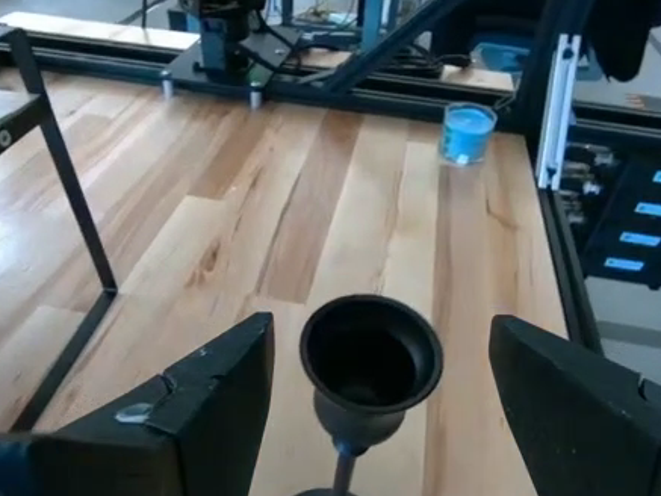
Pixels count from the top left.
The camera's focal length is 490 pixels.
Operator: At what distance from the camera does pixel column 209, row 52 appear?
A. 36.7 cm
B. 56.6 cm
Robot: B
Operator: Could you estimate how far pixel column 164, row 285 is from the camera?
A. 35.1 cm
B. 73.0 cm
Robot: A
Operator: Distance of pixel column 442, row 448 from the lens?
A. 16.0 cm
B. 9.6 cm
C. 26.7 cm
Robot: C
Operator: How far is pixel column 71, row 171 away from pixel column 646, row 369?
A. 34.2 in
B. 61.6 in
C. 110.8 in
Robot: B
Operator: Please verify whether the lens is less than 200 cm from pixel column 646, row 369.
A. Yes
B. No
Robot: A
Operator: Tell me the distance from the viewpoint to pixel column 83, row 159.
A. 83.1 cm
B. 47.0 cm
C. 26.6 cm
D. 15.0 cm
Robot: B
